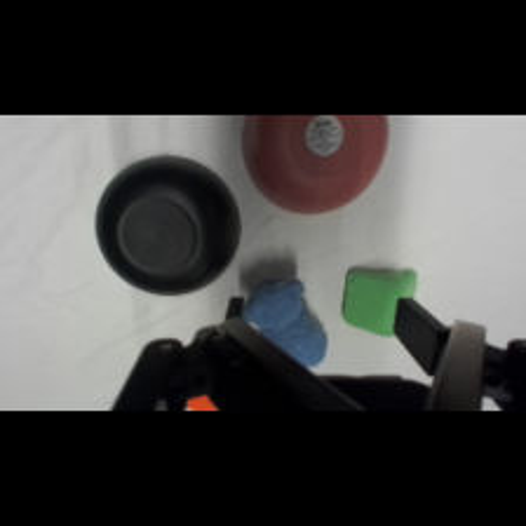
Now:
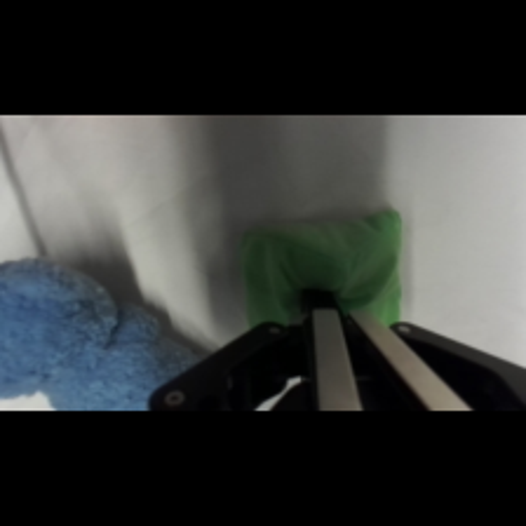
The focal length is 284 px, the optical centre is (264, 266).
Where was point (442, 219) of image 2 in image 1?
[428, 277]
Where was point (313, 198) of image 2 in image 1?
[376, 261]
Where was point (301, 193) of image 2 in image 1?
[371, 258]
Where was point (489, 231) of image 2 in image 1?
[448, 284]
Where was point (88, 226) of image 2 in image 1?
[282, 260]
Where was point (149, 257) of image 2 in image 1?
[303, 276]
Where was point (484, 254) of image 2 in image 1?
[445, 294]
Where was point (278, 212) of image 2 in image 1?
[360, 265]
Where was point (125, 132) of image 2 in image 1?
[308, 226]
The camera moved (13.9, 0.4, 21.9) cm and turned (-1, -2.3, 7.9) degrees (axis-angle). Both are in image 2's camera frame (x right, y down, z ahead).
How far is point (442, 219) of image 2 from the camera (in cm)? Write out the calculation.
Match in image 1: (428, 277)
Lens distortion: small
With the camera's turn undone = (428, 277) rotated by (1, 2.3, -7.9) degrees = (443, 248)
Shift in y = 248 − 219 = 29 px
Pixels from centre = 248 − 266 = -18 px
Depth = (focal length × move down − pixels from centre × move ahead) ÷ shift = (284 × 0.4 − (-18) × 21.9) ÷ 29 = (113.6 − (-394.2)) ÷ 29 = 507.8 ÷ 29 = 17.5 cm
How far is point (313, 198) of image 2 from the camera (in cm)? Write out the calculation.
Match in image 1: (376, 261)
Lens distortion: small
With the camera's turn undone = (376, 261) rotated by (1, 2.3, -7.9) degrees = (387, 240)
Shift in x = 387 − 313 = 74 px
Pixels from centre = 387 − 264 = 123 px
Depth = (focal length × move right − pixels from centre × move ahead) ÷ shift = (284 × 13.9 − 123 × 21.9) ÷ 74 = (3947.6 − 2693.7) ÷ 74 = 1253.9 ÷ 74 = 16.9 cm
